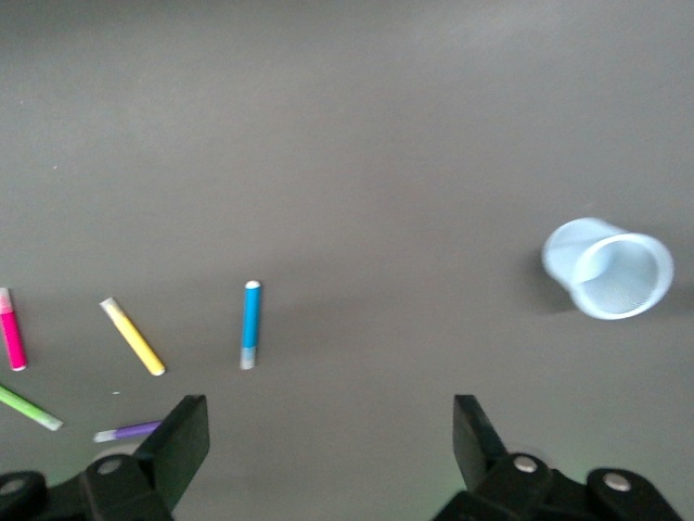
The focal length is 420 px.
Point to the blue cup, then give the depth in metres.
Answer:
(608, 268), 0.497 metres

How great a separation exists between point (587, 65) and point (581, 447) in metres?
0.506

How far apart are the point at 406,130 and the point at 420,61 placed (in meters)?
0.074

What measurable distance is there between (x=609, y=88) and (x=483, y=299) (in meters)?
0.274

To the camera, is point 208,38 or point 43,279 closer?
point 208,38

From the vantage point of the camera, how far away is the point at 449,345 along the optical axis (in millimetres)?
564

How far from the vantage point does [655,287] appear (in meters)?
0.422

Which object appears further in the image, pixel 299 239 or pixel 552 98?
pixel 299 239

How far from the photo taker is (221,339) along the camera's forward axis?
0.594 meters

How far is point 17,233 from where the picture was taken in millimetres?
569

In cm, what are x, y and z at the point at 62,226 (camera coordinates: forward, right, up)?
(55.9, -38.7, 4.8)

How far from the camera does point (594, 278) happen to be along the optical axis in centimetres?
50.4

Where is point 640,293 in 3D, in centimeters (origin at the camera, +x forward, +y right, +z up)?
(43.7, 30.5, -3.3)

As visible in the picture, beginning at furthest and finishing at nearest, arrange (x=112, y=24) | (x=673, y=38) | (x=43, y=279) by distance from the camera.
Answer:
(x=43, y=279) → (x=112, y=24) → (x=673, y=38)

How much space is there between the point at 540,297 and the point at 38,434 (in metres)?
0.807

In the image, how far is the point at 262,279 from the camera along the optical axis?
1.829 ft

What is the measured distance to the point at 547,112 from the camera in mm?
460

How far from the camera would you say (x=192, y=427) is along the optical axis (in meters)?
0.138
